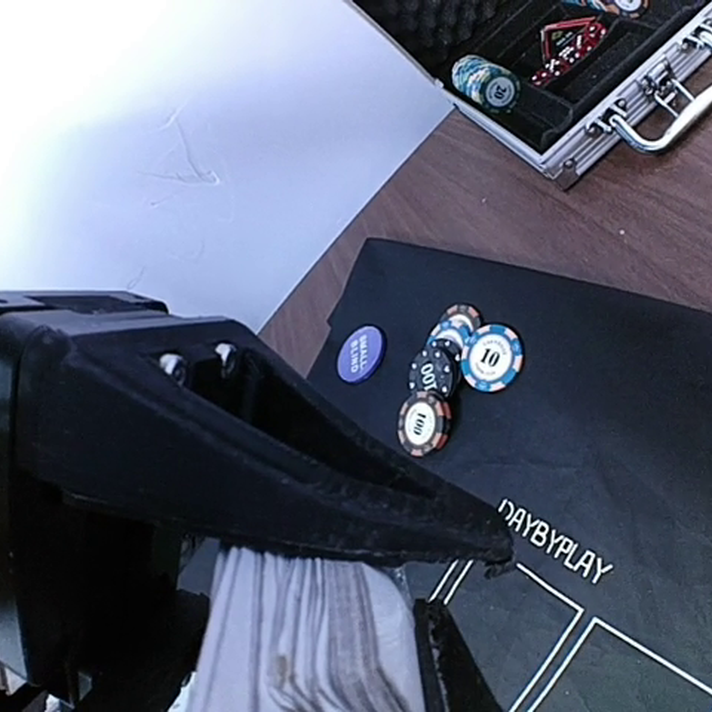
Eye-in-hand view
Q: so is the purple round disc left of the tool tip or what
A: yep
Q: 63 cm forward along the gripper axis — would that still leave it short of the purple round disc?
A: nope
